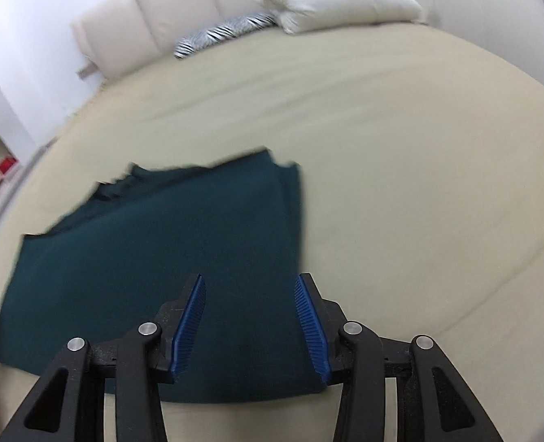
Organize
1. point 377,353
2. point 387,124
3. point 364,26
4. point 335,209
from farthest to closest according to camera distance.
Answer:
point 364,26, point 387,124, point 335,209, point 377,353

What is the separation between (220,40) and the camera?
1.149 m

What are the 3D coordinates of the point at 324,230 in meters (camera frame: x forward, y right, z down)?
(0.246, 0.051, 0.010)

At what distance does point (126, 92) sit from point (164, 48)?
679 millimetres

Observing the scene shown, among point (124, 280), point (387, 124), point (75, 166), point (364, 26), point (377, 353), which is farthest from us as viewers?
point (364, 26)

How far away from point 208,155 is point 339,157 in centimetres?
20.2

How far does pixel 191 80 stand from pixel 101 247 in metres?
0.692

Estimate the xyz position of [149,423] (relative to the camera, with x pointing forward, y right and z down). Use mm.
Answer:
(39, -27, 46)

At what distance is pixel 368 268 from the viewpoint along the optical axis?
0.688 feet

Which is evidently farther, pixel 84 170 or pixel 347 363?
pixel 84 170

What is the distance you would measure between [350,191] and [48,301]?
390 millimetres

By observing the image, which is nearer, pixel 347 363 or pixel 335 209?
pixel 347 363

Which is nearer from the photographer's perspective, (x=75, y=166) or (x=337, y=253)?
(x=337, y=253)

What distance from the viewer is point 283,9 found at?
2.636 ft

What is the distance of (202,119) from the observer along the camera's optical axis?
0.477 m

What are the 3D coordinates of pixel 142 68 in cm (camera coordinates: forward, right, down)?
(130.5, -84.7, -102.4)

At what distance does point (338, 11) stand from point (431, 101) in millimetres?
750

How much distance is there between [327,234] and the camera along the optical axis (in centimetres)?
24.2

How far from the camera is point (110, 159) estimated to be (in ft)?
1.602

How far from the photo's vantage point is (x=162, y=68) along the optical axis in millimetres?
1050

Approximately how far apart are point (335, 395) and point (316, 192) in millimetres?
205

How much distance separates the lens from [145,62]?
134.6 cm

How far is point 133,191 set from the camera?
319 millimetres
